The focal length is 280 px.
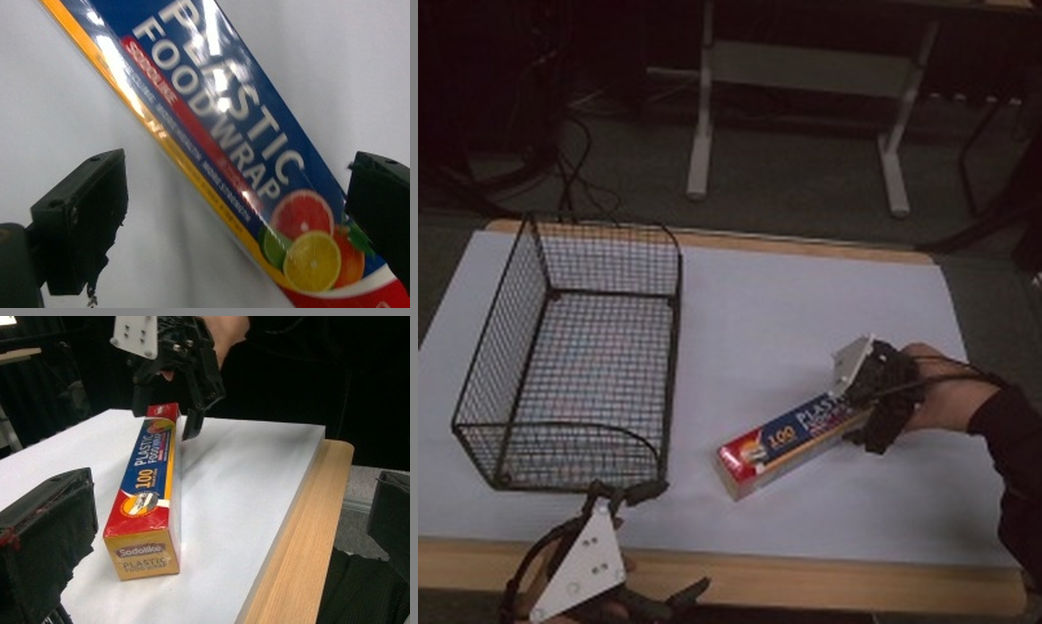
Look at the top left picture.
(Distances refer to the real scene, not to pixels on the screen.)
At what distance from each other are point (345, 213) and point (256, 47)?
0.341 ft

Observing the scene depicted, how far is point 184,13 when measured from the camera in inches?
4.07

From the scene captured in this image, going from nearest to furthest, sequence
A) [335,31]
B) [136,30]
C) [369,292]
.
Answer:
[136,30] → [369,292] → [335,31]

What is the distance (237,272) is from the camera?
0.178 meters

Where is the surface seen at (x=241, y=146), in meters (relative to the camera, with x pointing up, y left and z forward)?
(0.003, -0.015, 0.114)

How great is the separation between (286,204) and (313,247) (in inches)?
1.01

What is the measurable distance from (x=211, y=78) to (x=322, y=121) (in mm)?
104

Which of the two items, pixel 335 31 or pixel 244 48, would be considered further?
pixel 335 31

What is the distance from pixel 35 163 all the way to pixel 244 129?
0.109 meters

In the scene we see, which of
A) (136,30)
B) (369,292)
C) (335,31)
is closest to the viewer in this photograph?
(136,30)

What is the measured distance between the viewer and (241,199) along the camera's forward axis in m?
0.116

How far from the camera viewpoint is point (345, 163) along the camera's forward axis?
0.188 meters

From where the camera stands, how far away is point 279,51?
0.170 meters

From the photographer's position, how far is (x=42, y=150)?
0.478 feet

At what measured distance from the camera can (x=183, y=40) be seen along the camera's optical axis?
10.4cm

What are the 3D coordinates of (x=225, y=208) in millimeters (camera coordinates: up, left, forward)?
(-22, -8, 116)

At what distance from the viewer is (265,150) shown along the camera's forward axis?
4.60 inches

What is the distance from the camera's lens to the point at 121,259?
0.160 meters

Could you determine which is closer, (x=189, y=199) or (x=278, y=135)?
(x=278, y=135)

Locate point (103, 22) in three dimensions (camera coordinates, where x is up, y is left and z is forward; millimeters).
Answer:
(45, 35, 97)

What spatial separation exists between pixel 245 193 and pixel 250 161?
0.013 meters

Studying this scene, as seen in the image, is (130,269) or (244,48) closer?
(244,48)

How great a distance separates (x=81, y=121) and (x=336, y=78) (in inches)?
6.17
